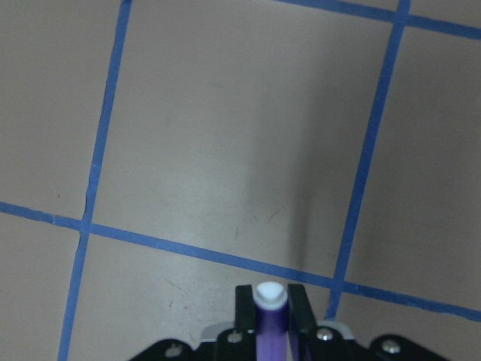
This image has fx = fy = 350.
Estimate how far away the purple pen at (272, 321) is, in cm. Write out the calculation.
Physical span ≈ 1.2 cm
Opposite edges: (256, 321), (287, 321)
Span in pixels = 287 − 256 = 31 px
Distance from the camera = focal length × physical span ÷ span in pixels = 350 × 1.2 ÷ 31 = 13.5 cm
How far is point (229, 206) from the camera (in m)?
0.32
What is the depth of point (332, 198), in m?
0.32
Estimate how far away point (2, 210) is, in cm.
33.7
